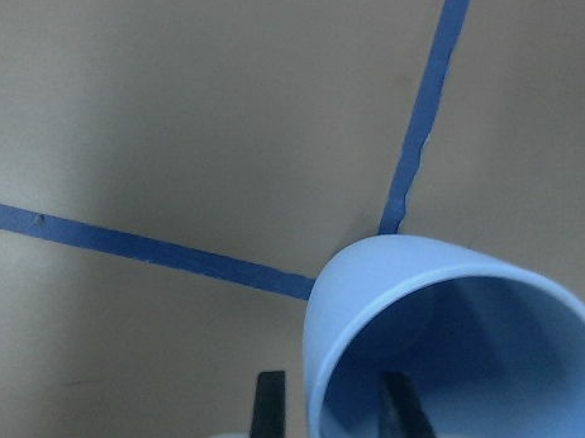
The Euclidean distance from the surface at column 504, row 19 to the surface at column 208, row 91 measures 124 millimetres.
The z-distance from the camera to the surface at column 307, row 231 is 245 millimetres.
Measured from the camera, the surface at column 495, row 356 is 208 millimetres away.
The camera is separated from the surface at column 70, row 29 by 226 millimetres.
